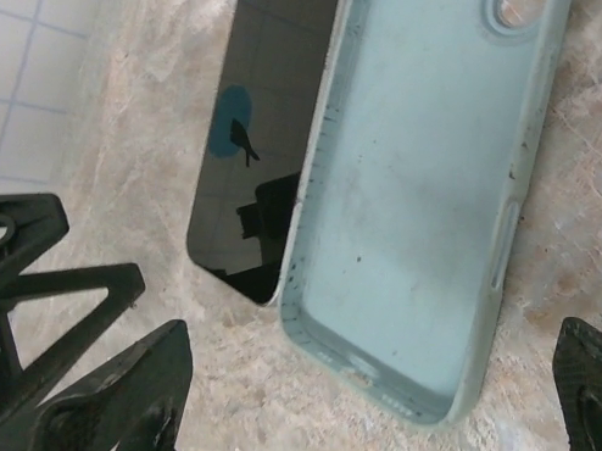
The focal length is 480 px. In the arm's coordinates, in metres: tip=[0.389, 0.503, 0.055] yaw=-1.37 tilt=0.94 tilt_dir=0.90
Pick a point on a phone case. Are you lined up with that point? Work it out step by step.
Phone case: at (430, 109)
Where the gripper would land if it went straight down: (472, 329)
Offset right in the image ≈ -0.012 m
Offset up in the image ≈ 0.064 m
Image right, in the arm's axes = (cos(yaw), sin(yaw)) = (cos(-1.37), sin(-1.37)) = (0.199, -0.980)
Image up, in the arm's axes = (-sin(yaw), cos(yaw)) = (0.980, 0.199)
Move = offset right * image right + offset up * image up = -0.012 * (0.199, -0.980) + 0.064 * (0.980, 0.199) = (0.060, 0.024) m
Goal = tip + move = (0.389, 0.503) + (0.060, 0.024) = (0.449, 0.527) m
Distance to move = sqrt(0.060^2 + 0.024^2) = 0.065 m
Lined up (within 0.02 m)? 0.065 >= 0.02, so no
